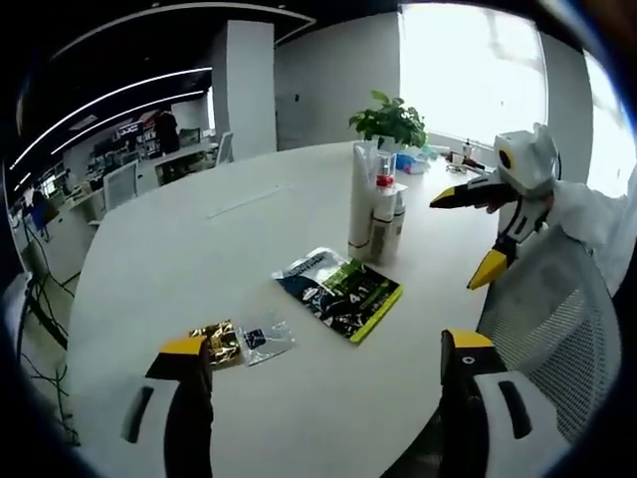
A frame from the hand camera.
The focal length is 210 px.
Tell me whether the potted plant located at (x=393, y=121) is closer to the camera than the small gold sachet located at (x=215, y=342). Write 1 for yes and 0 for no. 0
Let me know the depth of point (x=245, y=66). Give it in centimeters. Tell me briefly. From the viewpoint of this photo, point (x=245, y=66) is 203 centimeters away.
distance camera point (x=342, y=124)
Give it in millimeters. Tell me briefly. Seen from the camera, point (x=342, y=124) lies at a depth of 2692 millimeters.
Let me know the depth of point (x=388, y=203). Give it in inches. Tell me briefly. Point (x=388, y=203) sits 11 inches from the camera.
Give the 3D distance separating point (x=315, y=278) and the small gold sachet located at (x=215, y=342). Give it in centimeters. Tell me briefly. The distance separating point (x=315, y=278) and the small gold sachet located at (x=215, y=342) is roughly 17 centimeters.
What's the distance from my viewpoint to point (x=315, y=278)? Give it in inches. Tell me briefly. The estimated depth of point (x=315, y=278) from the camera is 12 inches.
